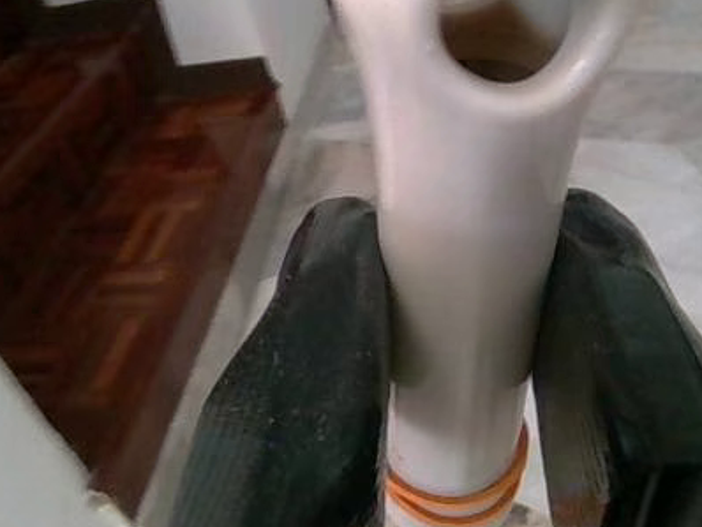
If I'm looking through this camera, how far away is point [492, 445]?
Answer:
Looks like 104 mm.
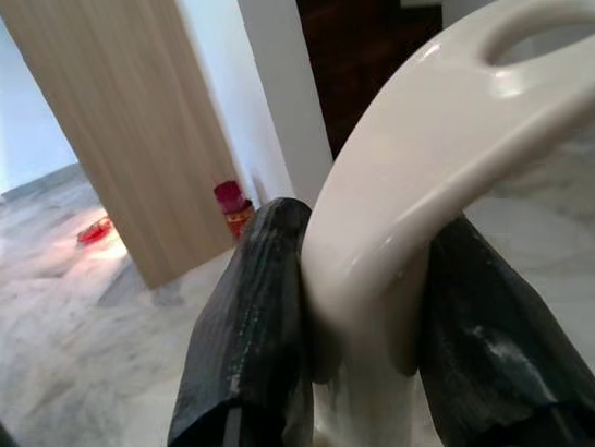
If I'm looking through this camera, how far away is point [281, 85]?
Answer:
Looks like 1048 mm.
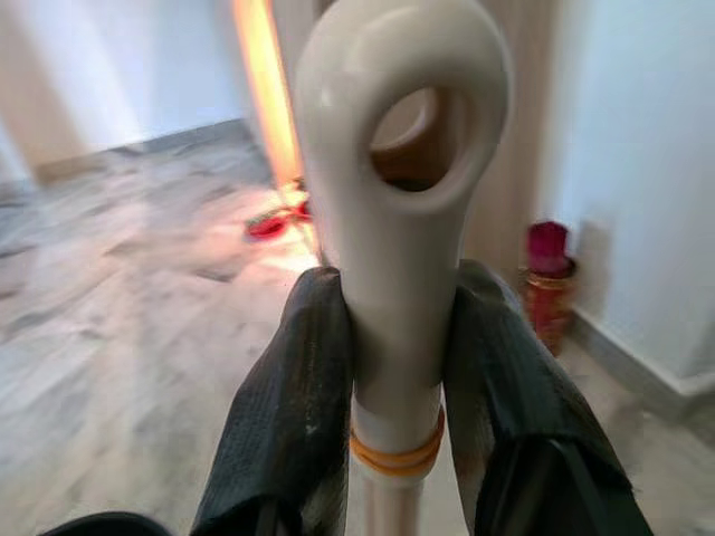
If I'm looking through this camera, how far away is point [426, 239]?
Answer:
Looks like 68 mm.
